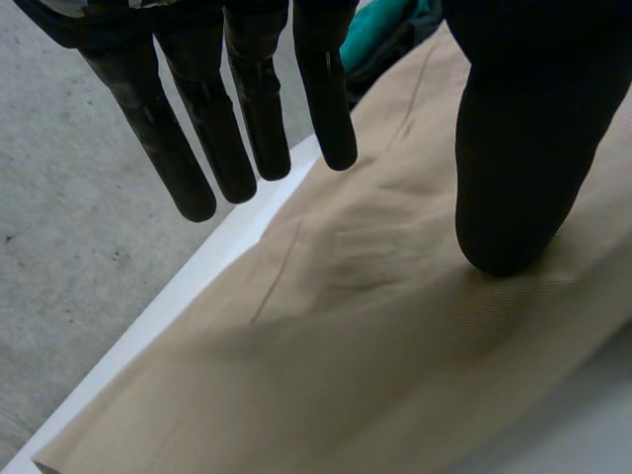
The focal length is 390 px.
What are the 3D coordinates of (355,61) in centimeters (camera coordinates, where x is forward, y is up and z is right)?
(50.7, 23.5, 5.1)

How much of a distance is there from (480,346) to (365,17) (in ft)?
1.57

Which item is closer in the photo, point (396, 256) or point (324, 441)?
point (324, 441)

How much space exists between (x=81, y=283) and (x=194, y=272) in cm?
13.7

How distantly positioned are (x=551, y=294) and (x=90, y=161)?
1.919 ft

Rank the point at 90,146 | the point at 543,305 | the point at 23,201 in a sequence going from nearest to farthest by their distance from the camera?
the point at 543,305 < the point at 23,201 < the point at 90,146

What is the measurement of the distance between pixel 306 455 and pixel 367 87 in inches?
18.97

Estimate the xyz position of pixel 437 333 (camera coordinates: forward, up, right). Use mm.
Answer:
(134, -32, 42)

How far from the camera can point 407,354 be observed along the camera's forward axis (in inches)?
5.32

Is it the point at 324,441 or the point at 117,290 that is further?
the point at 117,290

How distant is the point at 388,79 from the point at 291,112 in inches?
26.81

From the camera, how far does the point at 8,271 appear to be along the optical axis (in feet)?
1.39

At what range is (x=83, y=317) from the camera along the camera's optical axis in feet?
1.52

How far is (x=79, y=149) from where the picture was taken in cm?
53.3

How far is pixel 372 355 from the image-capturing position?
14.0 centimetres

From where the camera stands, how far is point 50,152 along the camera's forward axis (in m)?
0.50

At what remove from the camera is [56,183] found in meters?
0.49

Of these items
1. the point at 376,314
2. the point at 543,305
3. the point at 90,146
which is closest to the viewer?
the point at 543,305

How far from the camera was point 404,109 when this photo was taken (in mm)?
294

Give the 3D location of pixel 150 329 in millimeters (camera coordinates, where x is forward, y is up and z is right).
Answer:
(403, -93, -174)

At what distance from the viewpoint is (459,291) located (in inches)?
5.43

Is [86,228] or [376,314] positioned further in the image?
[86,228]

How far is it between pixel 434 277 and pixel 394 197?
0.168 ft
